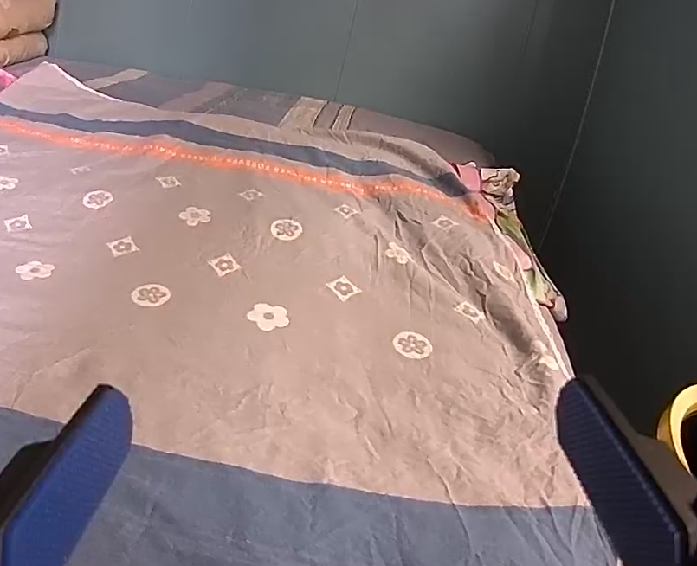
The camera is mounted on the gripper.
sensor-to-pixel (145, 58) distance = 180.6 cm.
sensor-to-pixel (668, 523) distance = 6.9 cm.
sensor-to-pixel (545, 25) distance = 157.8 cm.
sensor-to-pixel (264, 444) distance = 41.0 cm.
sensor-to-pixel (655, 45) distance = 118.3 cm.
